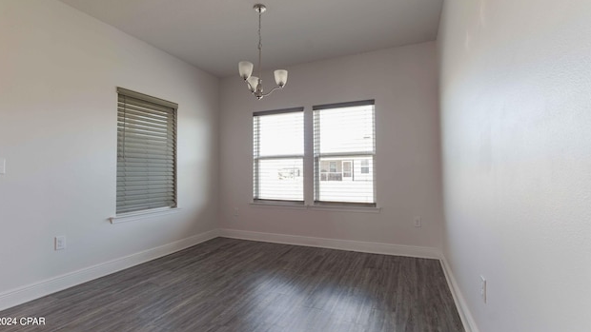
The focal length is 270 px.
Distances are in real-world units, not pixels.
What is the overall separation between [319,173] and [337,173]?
28 centimetres

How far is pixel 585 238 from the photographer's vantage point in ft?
2.26

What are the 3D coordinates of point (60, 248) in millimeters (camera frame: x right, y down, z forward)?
(-2293, 809, 2642)

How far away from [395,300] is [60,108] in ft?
11.9

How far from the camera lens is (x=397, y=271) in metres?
3.08

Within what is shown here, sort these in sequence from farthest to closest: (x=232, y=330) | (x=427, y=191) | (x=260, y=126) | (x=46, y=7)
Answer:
(x=260, y=126) → (x=427, y=191) → (x=46, y=7) → (x=232, y=330)

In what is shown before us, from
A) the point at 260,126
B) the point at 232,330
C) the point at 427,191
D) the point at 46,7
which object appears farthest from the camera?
the point at 260,126

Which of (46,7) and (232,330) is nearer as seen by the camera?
(232,330)

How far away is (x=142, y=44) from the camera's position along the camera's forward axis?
11.4ft

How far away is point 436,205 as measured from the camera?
3.52 m

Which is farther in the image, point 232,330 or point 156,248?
point 156,248

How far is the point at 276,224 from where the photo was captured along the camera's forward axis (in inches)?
172

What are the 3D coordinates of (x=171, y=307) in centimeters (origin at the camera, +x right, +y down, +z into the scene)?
(-105, 120, 229)

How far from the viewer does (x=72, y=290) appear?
262cm

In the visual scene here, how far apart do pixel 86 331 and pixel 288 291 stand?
1.58 metres

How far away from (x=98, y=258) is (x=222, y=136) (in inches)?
101

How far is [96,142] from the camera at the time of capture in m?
2.98

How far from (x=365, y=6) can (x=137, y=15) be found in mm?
2422

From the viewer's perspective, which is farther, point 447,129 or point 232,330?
point 447,129

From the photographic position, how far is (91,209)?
291cm

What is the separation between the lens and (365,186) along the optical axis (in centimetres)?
387

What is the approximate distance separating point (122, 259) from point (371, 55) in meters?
4.14

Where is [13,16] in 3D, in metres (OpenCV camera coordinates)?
(-2.44, -1.29, 2.34)
